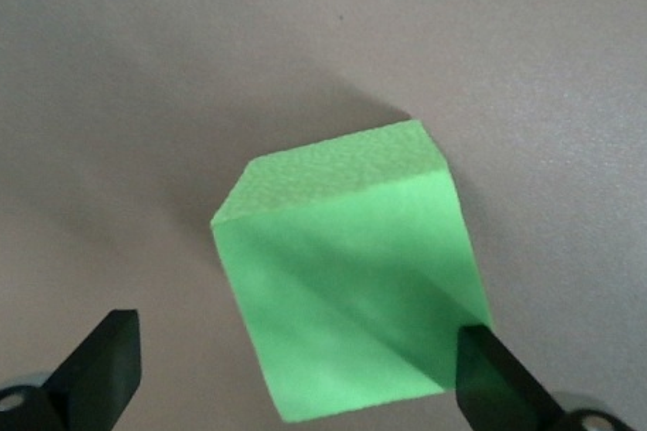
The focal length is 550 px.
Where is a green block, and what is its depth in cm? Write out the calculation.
Position in the image: (340, 233)
Edge pixels: (239, 304), (469, 242)
Size in the image = √((469 − 239)² + (304 − 242)²) = 238 px
Physical size ≈ 5.8 cm
Distance from the camera = focal length × physical size ÷ size in the image = 550 × 5.8 ÷ 238 = 13.4 cm
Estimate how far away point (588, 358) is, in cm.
20.0
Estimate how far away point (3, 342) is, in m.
0.211
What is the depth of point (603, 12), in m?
0.178
